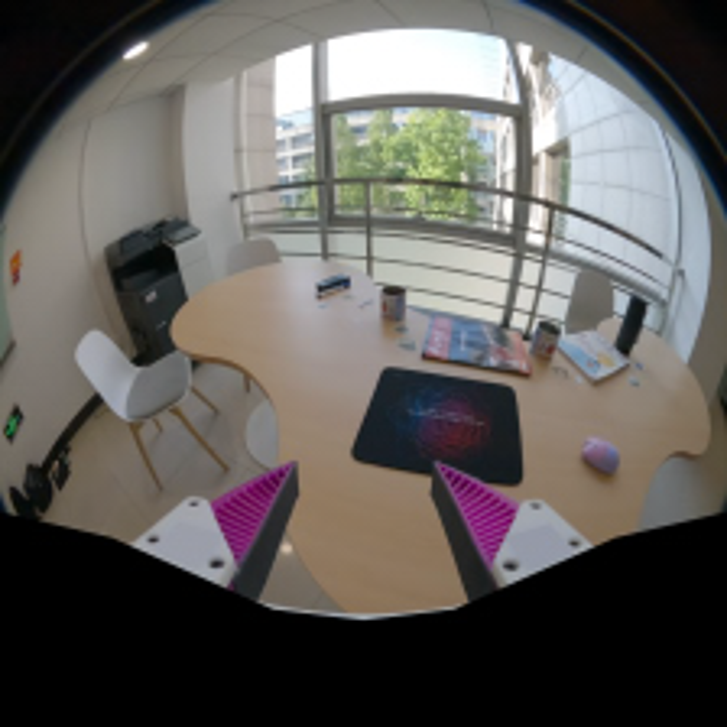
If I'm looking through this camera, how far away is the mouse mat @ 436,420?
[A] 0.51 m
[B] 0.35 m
A
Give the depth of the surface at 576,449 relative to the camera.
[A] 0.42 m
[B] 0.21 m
A
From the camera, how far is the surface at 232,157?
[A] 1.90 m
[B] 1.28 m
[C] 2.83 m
A
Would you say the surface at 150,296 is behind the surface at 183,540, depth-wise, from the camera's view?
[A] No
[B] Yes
B
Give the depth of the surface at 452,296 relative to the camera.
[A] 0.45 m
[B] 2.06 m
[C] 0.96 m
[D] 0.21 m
B
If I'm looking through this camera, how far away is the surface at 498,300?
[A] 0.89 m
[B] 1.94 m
B
